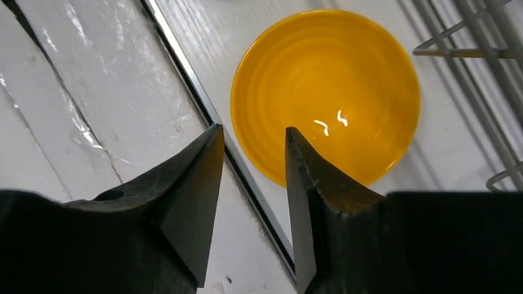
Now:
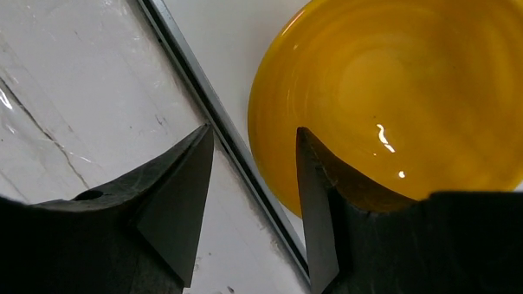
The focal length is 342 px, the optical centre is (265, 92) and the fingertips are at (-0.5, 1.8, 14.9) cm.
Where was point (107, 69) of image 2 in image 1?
[145, 94]
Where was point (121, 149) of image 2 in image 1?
[150, 152]
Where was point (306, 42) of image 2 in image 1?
[264, 66]
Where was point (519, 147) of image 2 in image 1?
[406, 118]
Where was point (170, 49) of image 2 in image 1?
[184, 79]
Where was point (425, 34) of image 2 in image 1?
[338, 56]
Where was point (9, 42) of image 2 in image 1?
[85, 79]
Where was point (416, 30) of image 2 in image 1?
[332, 55]
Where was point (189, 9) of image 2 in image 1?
[197, 53]
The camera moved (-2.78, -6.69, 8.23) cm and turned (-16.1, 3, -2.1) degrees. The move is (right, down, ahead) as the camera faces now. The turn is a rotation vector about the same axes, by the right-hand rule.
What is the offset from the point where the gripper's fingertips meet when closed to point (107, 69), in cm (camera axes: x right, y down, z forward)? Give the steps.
In image 1: (145, 94)
Lens distortion: small
Corrected for the turn = (145, 94) rotated by (16.1, -3, 2.1) degrees = (121, -11)
Disparity in y = -11 - 69 = -80 px
Pixels from centre = -11 - 92 = -103 px
Depth = (focal length * move down - pixels from centre * move ahead) / disparity = (342 * (-6.69) - (-103) * 8.23) / (-80) = (-2287.98 - (-847.69)) / (-80) = -1440.29 / (-80) = 18.0 cm
Right of the camera = (x - centre x) * depth / focal length = (107 - 265) * 18.0 / 342 = -8.3 cm
Down from the camera = (y - centre y) * depth / focal length = (69 - 92) * 18.0 / 342 = -1.2 cm
Offset = (right, down, depth) - fingertips = (-8.3, -1.2, 18.0) - (-0.5, 1.8, 14.9) = (-7.8, -3.0, 3.1) cm
Between the fingers? no
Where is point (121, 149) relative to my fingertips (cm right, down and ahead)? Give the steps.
In image 1: (150, 152)
Lens distortion: small
Corrected for the turn = (150, 152) rotated by (16.1, -3, 2.1) degrees = (130, 51)
Disparity in y = 51 - 149 = -98 px
Pixels from centre = 51 - 92 = -41 px
Depth = (focal length * move down - pixels from centre * move ahead) / disparity = (342 * (-6.69) - (-41) * 8.23) / (-98) = (-2287.98 - (-337.43)) / (-98) = -1950.55 / (-98) = 19.9 cm
Right of the camera = (x - centre x) * depth / focal length = (121 - 265) * 19.9 / 342 = -8.4 cm
Down from the camera = (y - centre y) * depth / focal length = (149 - 92) * 19.9 / 342 = 3.3 cm
Offset = (right, down, depth) - fingertips = (-8.4, 3.3, 19.9) - (-0.5, 1.8, 14.9) = (-7.9, 1.5, 5.0) cm
Between the fingers? no
